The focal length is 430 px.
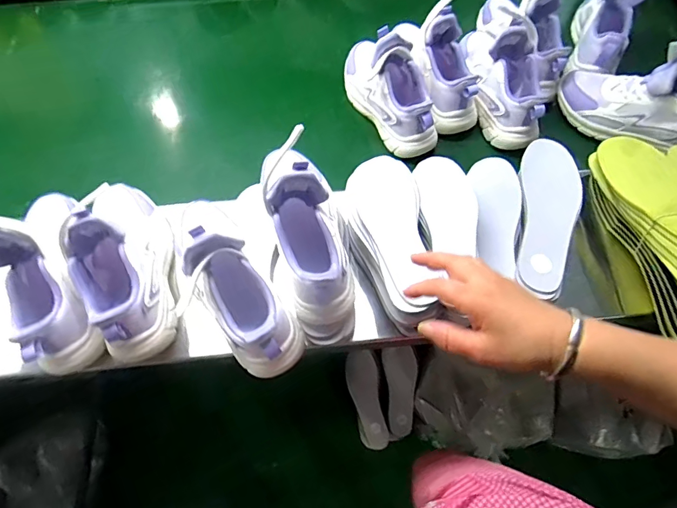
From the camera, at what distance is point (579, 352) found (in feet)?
0.955

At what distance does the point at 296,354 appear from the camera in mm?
499

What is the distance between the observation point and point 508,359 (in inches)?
11.87

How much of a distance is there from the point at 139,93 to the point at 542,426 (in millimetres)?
1147

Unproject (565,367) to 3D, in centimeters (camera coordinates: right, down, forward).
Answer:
(16.4, 8.2, 30.4)

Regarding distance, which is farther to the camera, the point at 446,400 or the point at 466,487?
the point at 446,400

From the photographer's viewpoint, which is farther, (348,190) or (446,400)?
(446,400)

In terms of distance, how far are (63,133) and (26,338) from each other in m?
0.526

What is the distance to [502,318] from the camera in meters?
0.300

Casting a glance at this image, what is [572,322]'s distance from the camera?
0.299 meters

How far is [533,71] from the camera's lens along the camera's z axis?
67.8 cm

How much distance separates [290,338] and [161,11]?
2.778ft

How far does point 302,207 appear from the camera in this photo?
51.3cm

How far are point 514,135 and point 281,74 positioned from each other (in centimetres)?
53.5

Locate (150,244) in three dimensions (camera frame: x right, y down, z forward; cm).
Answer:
(-24.5, -1.3, 56.3)

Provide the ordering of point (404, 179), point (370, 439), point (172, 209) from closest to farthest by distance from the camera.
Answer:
point (404, 179), point (172, 209), point (370, 439)

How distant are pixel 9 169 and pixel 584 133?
1015mm

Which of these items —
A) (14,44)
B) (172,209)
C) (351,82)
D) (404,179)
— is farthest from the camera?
(14,44)

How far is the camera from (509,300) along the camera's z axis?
31.1 centimetres

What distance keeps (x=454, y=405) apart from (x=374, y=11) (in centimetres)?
90.6

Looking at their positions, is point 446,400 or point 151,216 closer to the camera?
point 151,216

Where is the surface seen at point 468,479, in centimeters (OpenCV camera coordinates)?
(17.7, 30.8, 57.7)

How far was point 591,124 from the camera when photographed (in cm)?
72.5
